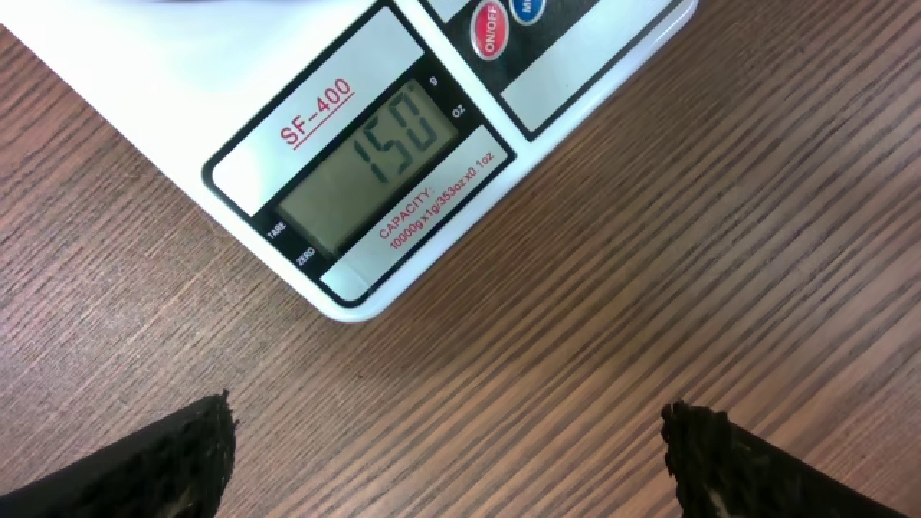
> Would the scale @ <347, 120> be too far away for the gripper fingertips to reach if they can move at most 4 centimeters in a straight line? (Y/N)
Y.
> How must the scale @ <347, 120> translate in the camera frame (left/right, up/down, forward/back) to arrive where the display @ <382, 156> is? A rough figure will do.
1 centimeter to the right, then 1 centimeter down, then 0 centimeters forward.
